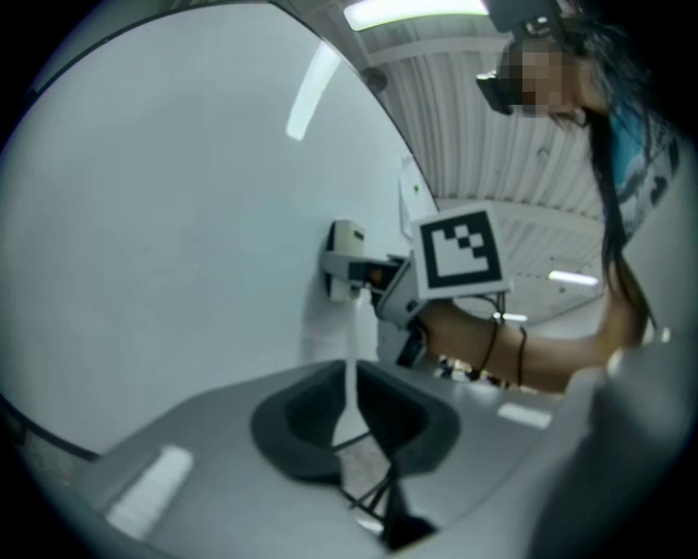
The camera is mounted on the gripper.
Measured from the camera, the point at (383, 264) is fifteen centimetres away.
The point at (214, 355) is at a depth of thirteen centimetres.
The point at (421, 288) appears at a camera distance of twelve centimetres.
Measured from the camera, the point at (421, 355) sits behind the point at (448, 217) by four centimetres.
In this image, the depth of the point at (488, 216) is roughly nine centimetres.
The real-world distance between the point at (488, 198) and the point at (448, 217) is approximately two hundred forty-four centimetres.
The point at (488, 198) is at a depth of one hundred sixty centimetres.
